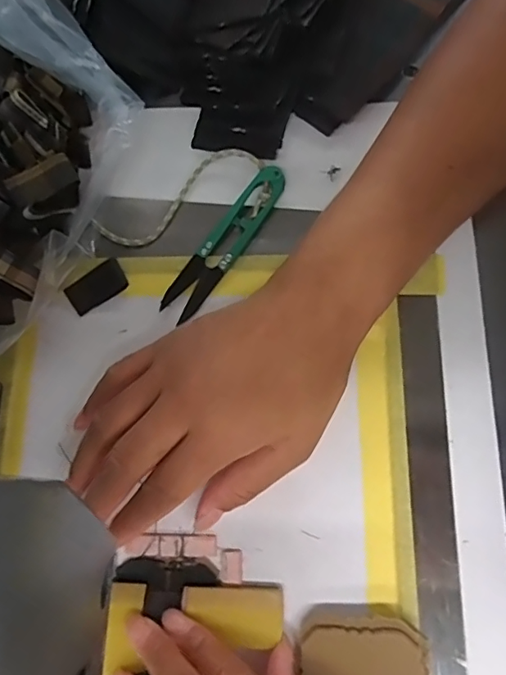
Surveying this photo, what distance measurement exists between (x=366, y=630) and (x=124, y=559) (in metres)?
0.123

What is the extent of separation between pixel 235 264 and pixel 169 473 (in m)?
0.128

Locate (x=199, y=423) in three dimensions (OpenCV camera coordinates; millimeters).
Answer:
(-24, 38, 233)

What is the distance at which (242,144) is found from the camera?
32.0cm

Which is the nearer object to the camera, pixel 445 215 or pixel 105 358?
pixel 445 215

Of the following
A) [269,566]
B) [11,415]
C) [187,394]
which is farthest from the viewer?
[11,415]

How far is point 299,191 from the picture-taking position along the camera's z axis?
316mm

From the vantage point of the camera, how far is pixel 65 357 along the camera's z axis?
30.2 centimetres

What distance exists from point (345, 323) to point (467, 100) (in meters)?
0.120

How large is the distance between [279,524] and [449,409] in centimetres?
10.7

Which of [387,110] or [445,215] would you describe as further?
[387,110]

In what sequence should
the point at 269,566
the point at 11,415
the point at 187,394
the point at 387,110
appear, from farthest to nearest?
1. the point at 387,110
2. the point at 11,415
3. the point at 269,566
4. the point at 187,394

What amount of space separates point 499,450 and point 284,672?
0.489 ft

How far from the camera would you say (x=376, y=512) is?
0.864ft

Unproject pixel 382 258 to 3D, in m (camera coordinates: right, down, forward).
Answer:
(0.062, -0.038, 0.252)

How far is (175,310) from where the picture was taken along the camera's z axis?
0.303m

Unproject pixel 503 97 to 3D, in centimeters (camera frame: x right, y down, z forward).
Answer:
(12.1, -11.5, 25.4)

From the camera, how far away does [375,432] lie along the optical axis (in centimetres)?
27.6

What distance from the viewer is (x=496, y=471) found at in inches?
10.51

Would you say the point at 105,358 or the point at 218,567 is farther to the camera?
the point at 105,358

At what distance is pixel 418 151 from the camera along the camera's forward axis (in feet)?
0.821

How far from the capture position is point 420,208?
0.253 m

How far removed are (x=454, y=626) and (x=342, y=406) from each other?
0.115 meters
